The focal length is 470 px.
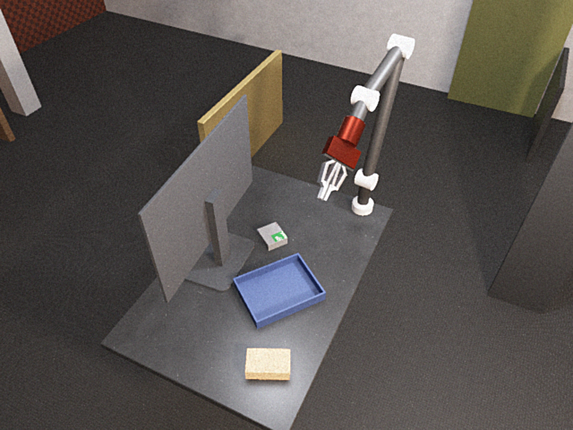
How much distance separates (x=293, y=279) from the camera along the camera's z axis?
143.3 centimetres

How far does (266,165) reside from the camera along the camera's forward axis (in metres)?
2.941

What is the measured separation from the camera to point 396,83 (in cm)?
137.4

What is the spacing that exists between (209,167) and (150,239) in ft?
0.918

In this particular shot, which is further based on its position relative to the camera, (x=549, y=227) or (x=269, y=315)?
(x=549, y=227)

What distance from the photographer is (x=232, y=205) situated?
1471 millimetres

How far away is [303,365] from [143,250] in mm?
1456

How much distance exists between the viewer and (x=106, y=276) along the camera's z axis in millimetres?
2326

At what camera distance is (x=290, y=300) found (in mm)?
1377

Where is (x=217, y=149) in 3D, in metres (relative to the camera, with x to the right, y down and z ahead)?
(-0.186, -0.177, 1.267)

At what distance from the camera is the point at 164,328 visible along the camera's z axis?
131.6cm

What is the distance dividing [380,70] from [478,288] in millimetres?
1397

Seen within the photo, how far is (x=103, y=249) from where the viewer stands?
8.041ft

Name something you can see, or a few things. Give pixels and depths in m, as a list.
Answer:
- box [268,364]: 1.198 m
- tray [278,289]: 1.405 m
- monitor [201,210]: 1.279 m

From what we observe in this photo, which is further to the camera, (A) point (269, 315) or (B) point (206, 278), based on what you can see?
(B) point (206, 278)

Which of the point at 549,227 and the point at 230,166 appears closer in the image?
the point at 230,166

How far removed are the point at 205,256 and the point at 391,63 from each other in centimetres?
79.8

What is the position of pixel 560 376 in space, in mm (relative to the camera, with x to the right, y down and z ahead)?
(1131, 668, 1949)
